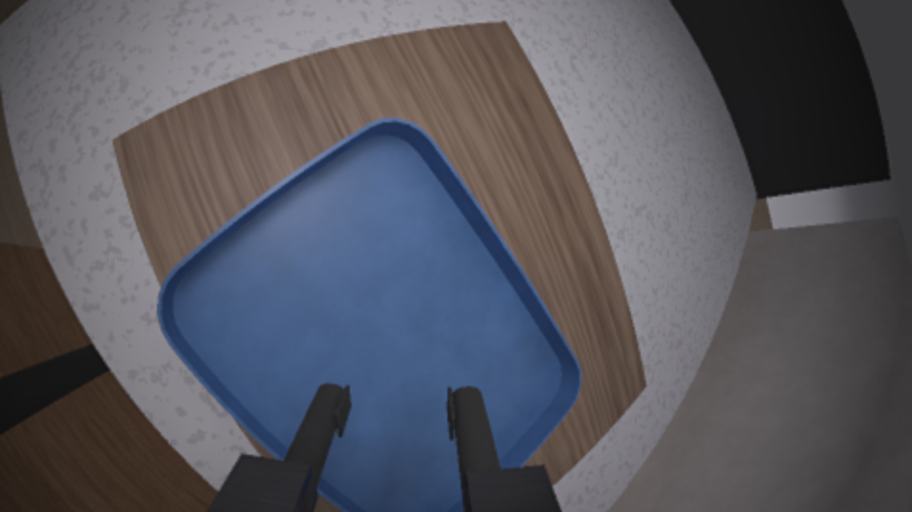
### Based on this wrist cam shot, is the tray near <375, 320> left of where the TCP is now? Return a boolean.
true

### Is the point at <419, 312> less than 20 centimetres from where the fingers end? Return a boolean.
true

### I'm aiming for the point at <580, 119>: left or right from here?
I'm going with right.

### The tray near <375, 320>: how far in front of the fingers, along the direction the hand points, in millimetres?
The tray near <375, 320>: 108 millimetres.

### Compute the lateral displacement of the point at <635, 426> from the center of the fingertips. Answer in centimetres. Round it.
Should be 29 centimetres right.

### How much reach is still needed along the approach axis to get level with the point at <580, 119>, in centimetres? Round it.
I'd say 25 centimetres.

